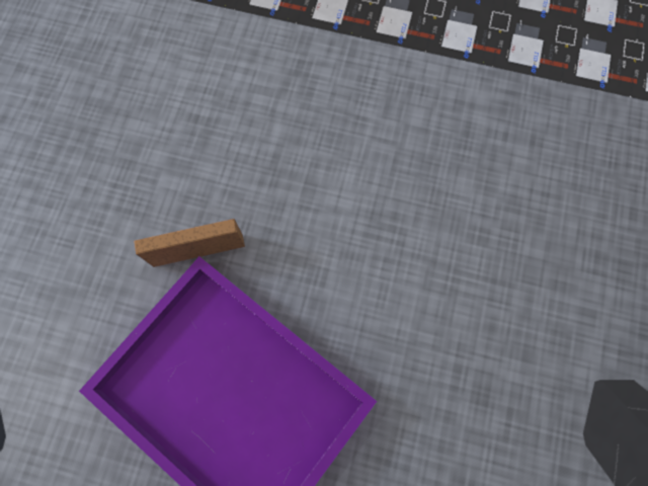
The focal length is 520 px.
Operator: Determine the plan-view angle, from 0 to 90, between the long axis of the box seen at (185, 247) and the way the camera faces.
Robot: 78 degrees.
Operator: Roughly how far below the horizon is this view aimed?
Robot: 74 degrees.
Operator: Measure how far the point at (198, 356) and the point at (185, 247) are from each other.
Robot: 8.2 centimetres.
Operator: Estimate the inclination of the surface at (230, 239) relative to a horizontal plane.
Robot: 90 degrees.
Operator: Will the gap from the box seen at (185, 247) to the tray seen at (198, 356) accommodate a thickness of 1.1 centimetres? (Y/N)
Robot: N.
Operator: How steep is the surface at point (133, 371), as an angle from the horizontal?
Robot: 0 degrees.
